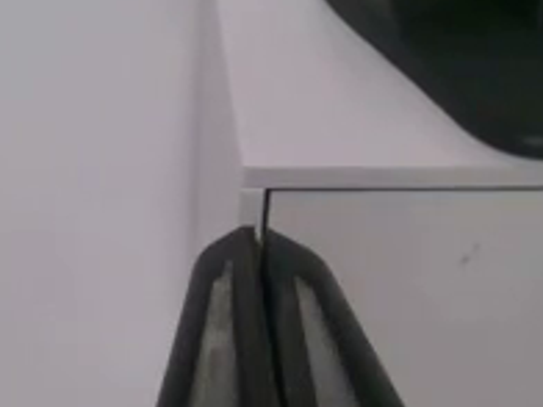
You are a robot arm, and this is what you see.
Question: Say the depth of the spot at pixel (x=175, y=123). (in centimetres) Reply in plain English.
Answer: Roughly 54.4 centimetres.

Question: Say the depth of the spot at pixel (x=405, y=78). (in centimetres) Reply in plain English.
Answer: Roughly 34.2 centimetres.

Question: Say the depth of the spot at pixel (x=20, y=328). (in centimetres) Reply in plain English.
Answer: Roughly 61.4 centimetres.

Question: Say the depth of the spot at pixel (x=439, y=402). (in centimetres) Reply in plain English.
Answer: Roughly 35.8 centimetres.

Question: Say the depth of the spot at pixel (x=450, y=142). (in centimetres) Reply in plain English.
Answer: Roughly 30.6 centimetres.

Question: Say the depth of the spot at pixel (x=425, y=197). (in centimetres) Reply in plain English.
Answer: Roughly 29.9 centimetres.

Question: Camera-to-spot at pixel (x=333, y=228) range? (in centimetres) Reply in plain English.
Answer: Roughly 29.8 centimetres.

